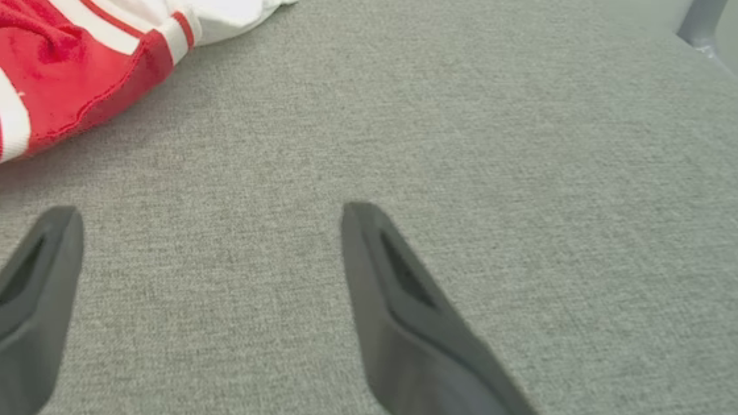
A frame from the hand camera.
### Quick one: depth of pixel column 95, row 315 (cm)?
The depth is 17.9 centimeters.

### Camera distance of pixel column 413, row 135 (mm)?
Its depth is about 268 millimeters.

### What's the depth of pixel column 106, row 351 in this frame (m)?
Looks like 0.174 meters.

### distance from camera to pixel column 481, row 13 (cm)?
35.8 centimeters.

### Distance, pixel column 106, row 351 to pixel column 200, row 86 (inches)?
Close to 5.1 inches.

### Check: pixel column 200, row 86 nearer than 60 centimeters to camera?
Yes.

